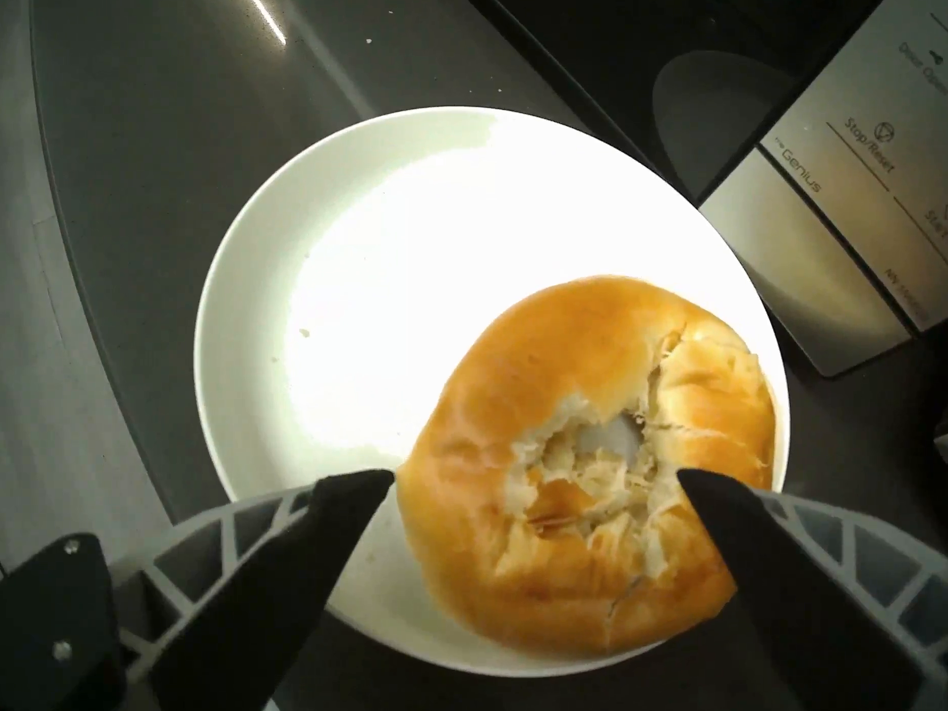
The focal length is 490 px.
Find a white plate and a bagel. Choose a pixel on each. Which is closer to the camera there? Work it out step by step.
White plate: pixel (355, 279), depth: about 15.4 cm
Bagel: pixel (550, 542), depth: about 10.4 cm
Depths: 10.4 < 15.4
Closer to the camera: bagel
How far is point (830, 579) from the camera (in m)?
0.07
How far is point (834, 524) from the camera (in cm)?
7.8
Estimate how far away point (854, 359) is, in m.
0.17
